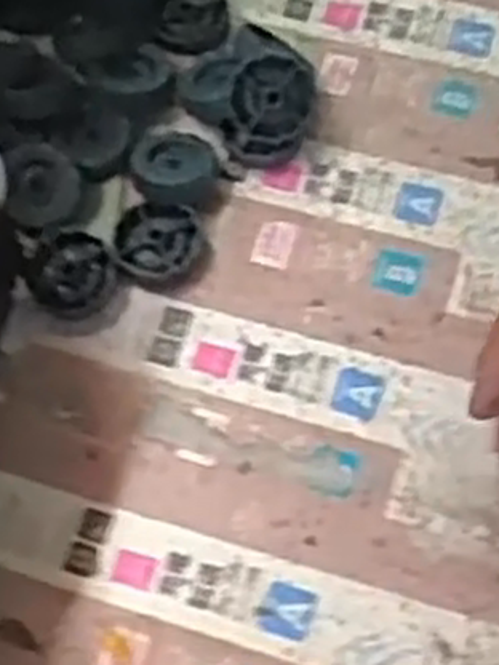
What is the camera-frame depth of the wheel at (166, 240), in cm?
54.2
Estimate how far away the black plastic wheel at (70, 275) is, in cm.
54.3
